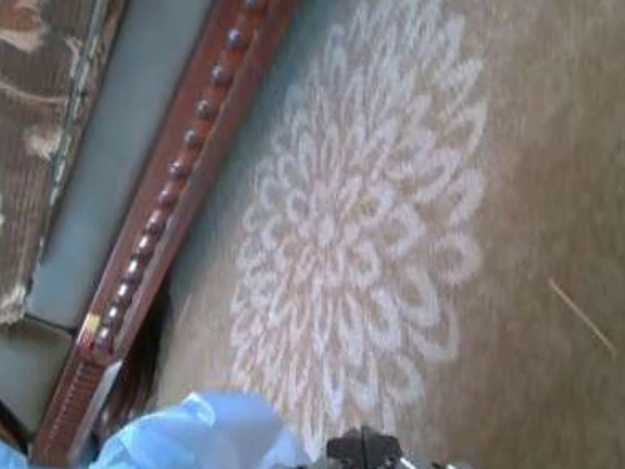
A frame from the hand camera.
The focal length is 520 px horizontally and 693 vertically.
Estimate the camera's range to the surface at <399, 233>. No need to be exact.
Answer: I'd say 20 inches.
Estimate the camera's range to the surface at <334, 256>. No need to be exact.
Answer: I'd say 23 inches.
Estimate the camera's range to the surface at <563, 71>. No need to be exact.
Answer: I'd say 16 inches.
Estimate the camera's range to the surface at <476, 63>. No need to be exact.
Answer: I'd say 19 inches.
